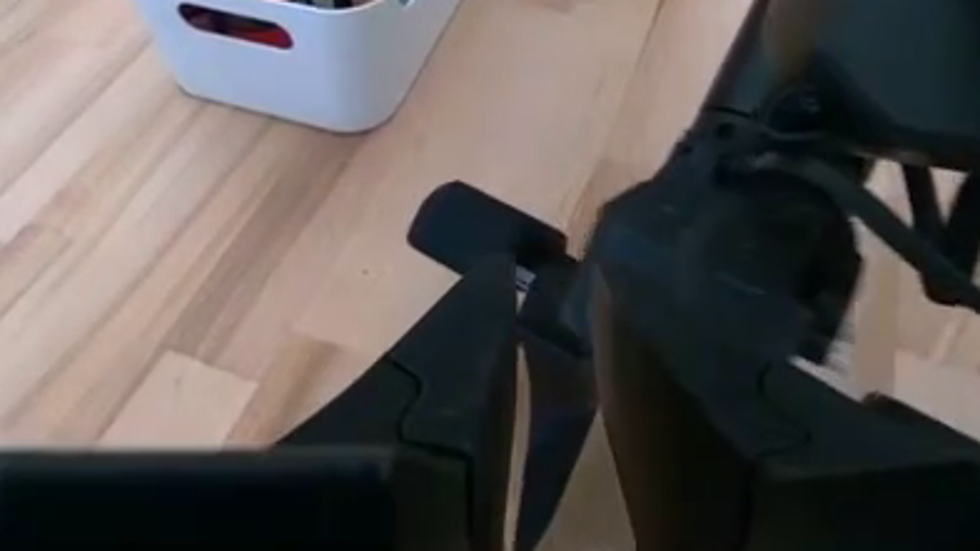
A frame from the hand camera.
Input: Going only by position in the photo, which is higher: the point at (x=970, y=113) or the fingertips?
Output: The point at (x=970, y=113).
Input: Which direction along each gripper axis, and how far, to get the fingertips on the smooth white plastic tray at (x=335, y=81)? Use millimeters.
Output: Left by 79 mm, then down by 38 mm, then forward by 267 mm.
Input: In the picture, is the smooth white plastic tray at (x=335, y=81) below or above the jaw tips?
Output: Above.
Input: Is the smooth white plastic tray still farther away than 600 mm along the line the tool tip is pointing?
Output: Nope.
